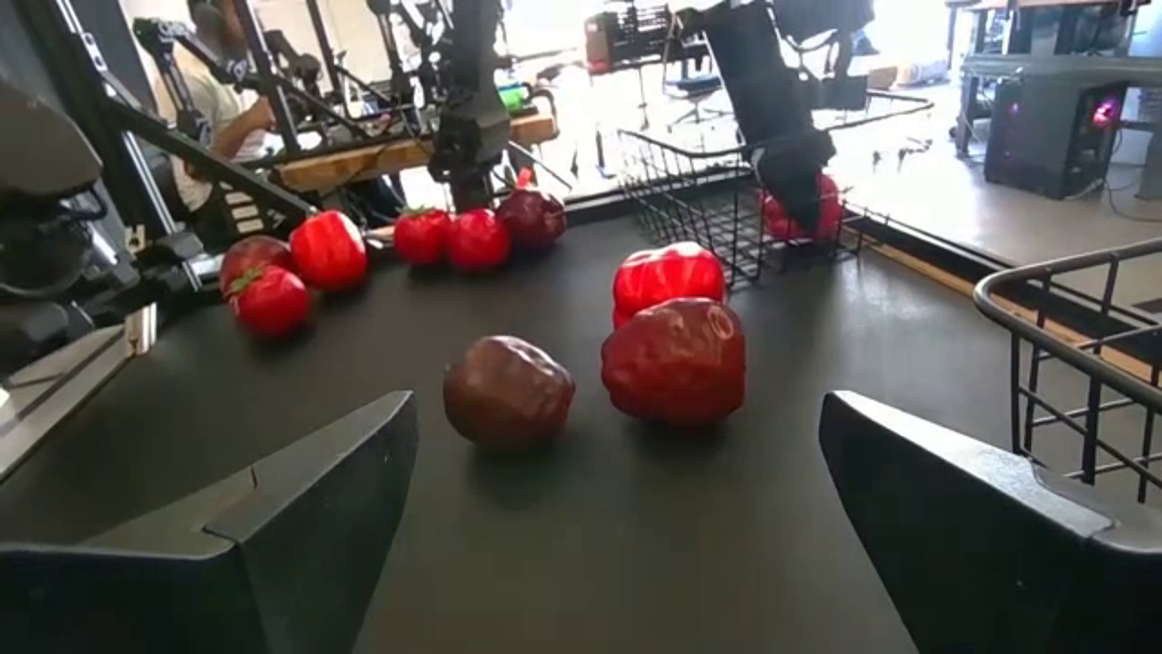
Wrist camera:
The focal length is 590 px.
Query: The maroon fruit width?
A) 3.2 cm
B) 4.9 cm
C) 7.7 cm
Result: C
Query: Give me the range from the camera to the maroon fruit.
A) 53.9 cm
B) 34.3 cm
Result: B
